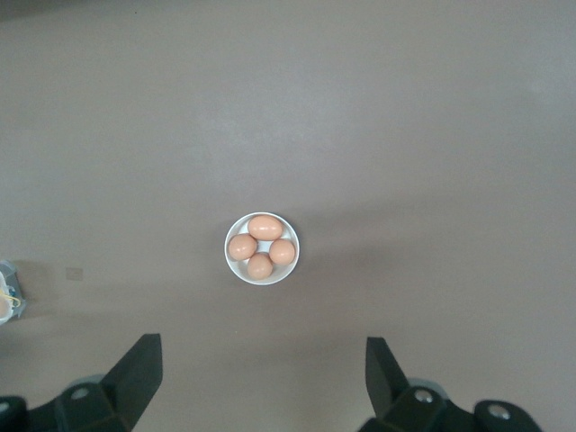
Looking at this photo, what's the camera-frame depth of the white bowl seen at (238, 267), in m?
0.569
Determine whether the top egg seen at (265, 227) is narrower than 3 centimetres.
Nope.
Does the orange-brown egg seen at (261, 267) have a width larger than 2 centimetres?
Yep.
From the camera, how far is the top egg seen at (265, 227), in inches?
21.7
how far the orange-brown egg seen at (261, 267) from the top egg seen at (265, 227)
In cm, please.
6.4
